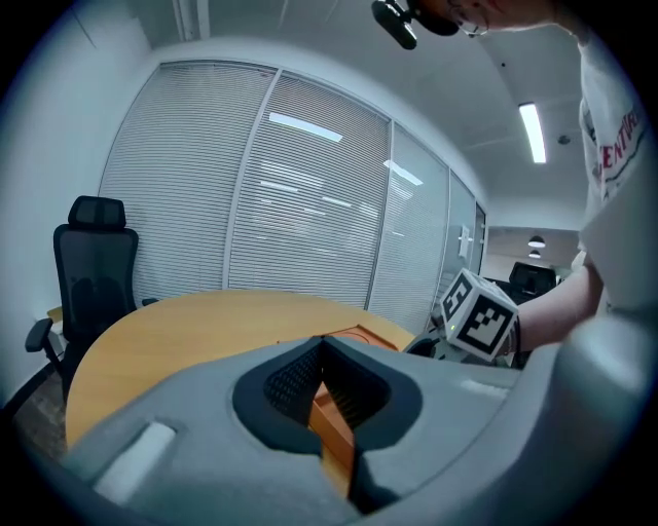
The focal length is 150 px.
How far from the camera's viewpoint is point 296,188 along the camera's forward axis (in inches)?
37.30

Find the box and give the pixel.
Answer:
[339,437]

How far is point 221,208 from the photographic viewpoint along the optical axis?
0.79 metres

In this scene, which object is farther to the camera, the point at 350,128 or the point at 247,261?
the point at 350,128

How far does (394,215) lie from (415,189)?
44.6 cm

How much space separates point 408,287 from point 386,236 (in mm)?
629

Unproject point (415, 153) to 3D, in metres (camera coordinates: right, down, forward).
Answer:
(0.942, -1.152, 1.335)

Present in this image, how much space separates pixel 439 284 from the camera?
173.8 centimetres

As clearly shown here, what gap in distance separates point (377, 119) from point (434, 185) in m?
0.97

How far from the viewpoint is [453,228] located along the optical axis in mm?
1742

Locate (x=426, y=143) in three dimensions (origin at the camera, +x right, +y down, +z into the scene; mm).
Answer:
(1133, -1359, 1356)

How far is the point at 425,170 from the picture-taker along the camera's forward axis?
1.41 meters

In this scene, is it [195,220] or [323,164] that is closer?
[195,220]

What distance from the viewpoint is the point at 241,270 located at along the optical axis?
2.897ft

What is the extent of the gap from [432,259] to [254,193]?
6.170 feet

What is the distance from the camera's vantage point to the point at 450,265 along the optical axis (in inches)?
71.00

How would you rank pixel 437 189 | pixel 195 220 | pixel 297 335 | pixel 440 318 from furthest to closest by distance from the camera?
1. pixel 437 189
2. pixel 195 220
3. pixel 297 335
4. pixel 440 318

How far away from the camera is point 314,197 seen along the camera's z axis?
1.00m
